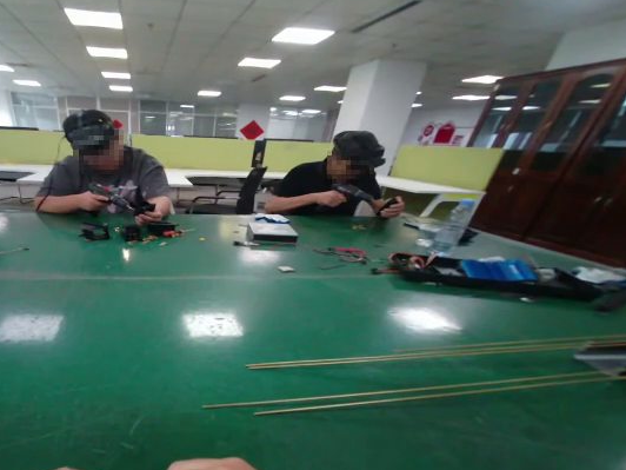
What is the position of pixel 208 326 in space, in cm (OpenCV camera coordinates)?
(-17.6, 21.2, 60.5)

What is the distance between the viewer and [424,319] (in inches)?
31.95

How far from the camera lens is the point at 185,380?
449 mm

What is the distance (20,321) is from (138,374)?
27.2 centimetres

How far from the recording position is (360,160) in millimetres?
1717

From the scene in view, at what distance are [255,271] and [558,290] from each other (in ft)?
2.38

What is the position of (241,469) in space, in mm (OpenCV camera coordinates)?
(-47, 233, 242)

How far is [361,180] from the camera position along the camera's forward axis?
1.76 meters

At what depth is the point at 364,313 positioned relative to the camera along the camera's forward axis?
0.79 m

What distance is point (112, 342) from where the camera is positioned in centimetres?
49.7

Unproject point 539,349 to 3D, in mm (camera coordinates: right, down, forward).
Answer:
(375, 272, 762)

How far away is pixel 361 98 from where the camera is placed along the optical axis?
258.70 inches

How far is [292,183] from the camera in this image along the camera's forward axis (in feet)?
6.08

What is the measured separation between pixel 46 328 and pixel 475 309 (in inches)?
34.19

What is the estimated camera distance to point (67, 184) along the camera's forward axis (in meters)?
1.39
